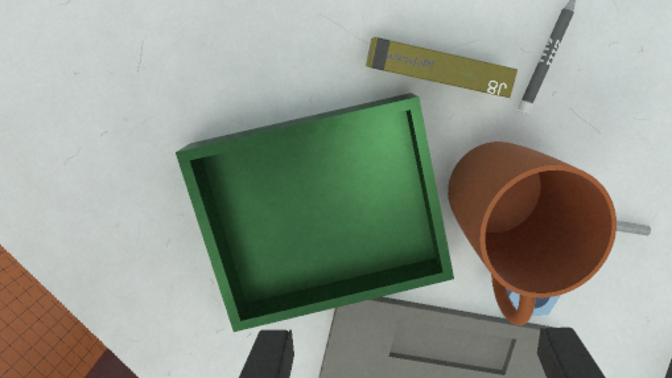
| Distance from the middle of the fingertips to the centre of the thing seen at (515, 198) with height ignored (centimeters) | 11 |
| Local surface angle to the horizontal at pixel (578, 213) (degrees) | 89 |
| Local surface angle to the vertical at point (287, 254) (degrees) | 90 |
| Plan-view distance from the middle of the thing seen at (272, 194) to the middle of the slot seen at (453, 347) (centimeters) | 16 |
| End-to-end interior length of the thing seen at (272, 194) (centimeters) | 15 |
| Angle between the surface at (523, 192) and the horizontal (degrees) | 0 |
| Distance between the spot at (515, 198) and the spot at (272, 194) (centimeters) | 19 |
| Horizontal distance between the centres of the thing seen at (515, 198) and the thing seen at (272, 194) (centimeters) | 14 |
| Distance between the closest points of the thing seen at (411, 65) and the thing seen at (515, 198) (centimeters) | 3 |
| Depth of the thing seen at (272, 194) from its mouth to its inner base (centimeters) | 3 |
